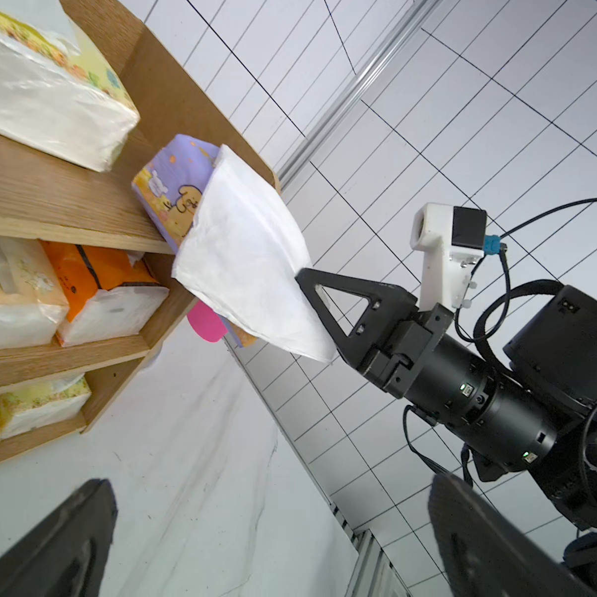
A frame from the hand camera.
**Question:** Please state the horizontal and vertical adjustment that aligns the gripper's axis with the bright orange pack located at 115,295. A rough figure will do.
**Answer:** 5 in left; 2 in down

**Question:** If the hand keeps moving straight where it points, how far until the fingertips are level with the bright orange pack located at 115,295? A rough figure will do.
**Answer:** 9 in

